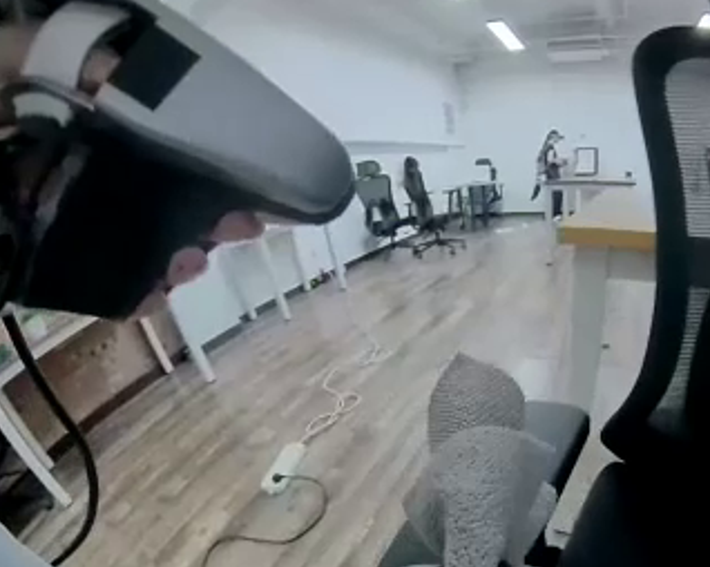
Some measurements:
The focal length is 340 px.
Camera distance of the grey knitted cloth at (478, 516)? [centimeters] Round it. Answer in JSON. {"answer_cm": 7}
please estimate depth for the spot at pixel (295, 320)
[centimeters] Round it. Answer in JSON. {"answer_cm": 294}
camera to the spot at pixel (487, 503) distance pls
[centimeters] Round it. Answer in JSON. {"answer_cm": 8}
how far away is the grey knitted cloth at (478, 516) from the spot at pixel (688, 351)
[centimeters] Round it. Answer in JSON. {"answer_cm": 35}
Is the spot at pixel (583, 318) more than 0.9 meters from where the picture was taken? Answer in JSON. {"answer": false}
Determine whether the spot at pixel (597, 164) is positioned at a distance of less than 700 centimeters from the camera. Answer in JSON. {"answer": true}
